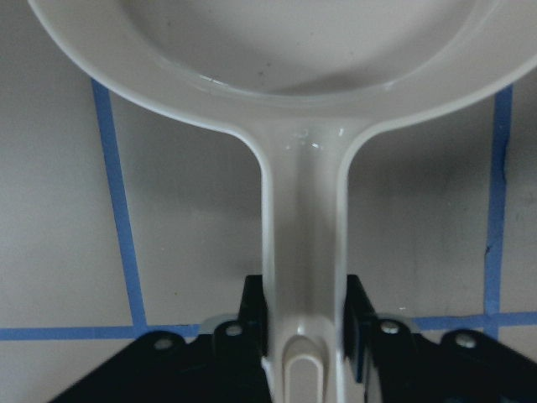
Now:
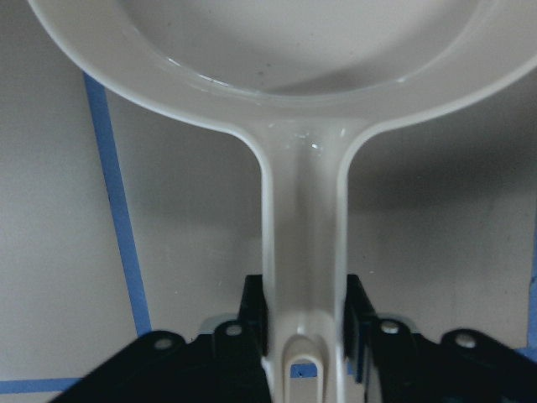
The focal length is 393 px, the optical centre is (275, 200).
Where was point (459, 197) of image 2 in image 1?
[416, 166]
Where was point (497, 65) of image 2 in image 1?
[436, 38]
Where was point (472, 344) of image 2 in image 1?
on the gripper
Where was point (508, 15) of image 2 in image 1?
out of view
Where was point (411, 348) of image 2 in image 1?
on the gripper
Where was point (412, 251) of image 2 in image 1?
[374, 214]
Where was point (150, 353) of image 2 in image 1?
on the gripper
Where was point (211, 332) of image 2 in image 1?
on the gripper
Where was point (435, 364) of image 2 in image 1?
on the gripper
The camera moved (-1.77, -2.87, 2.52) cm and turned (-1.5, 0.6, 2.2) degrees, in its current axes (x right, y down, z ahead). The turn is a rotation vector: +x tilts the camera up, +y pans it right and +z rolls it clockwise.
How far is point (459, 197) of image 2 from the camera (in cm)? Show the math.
In image 1: (416, 166)
Lens distortion: small
With the camera's turn undone = (416, 166) rotated by (1.5, -0.6, -2.2) degrees = (410, 150)
Parallax in x = 410 − 459 = -49 px
Pixels from centre = 410 − 275 = 135 px
Depth = (focal length × move right − pixels from centre × move ahead) ÷ parallax = (393 × (-1.77) − 135 × 2.52) ÷ (-49) = (-695.61 − 340.2) ÷ (-49) = -1035.81 ÷ (-49) = 21.1 cm
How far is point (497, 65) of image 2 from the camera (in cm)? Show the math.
In image 1: (436, 38)
Lens distortion: small
With the camera's turn undone = (436, 38) rotated by (1.5, -0.6, -2.2) degrees = (426, 20)
Parallax in x = 426 − 497 = -71 px
Pixels from centre = 426 − 275 = 151 px
Depth = (focal length × move right − pixels from centre × move ahead) ÷ parallax = (393 × (-1.77) − 151 × 2.52) ÷ (-71) = (-695.61 − 380.52) ÷ (-71) = -1076.13 ÷ (-71) = 15.2 cm
